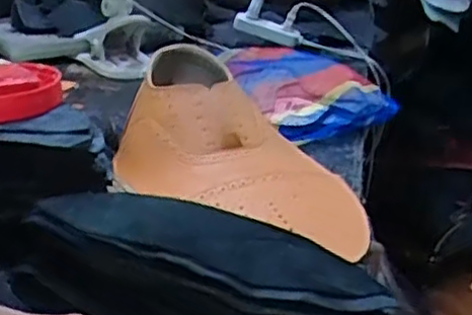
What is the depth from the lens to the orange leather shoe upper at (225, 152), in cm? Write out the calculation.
Opposite edges: (112, 158), (370, 240)
Physical size parallel to the image plane: about 25.2 cm
Size in the image = sqrt((370 - 112)^2 + (240 - 158)^2) = 271 px
Focal length: about 680 px
Depth = focal length * physical size / size in the image = 680 * 25.2 / 271 = 63.2 cm
